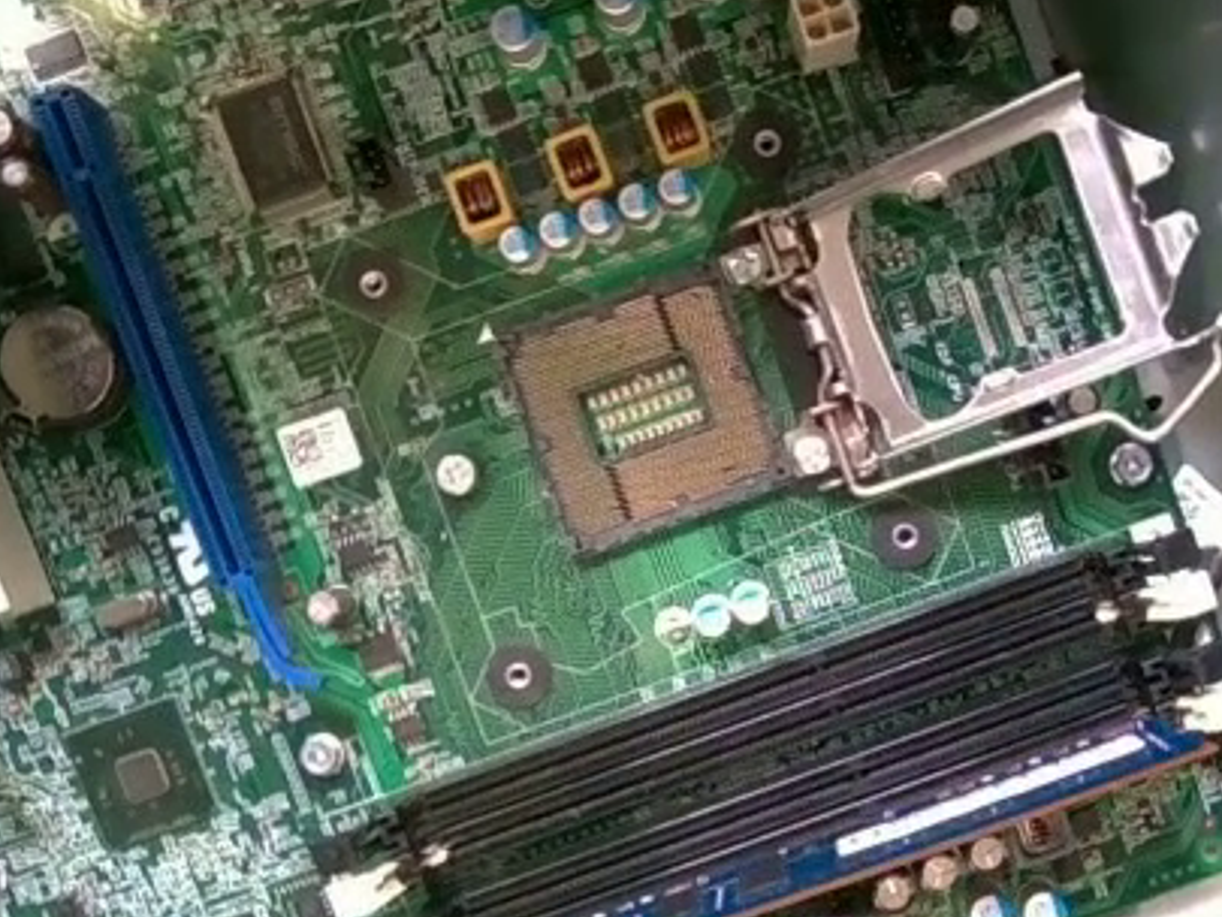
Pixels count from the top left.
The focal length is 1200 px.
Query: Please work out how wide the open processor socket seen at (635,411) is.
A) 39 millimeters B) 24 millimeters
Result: A
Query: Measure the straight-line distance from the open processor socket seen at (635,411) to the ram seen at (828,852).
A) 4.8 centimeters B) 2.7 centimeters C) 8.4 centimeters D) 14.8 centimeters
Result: C
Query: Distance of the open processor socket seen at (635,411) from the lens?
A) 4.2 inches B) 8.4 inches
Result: B
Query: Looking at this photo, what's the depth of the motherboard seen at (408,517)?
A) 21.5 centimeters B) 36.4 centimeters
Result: A
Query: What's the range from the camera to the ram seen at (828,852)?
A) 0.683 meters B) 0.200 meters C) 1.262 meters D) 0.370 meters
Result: B
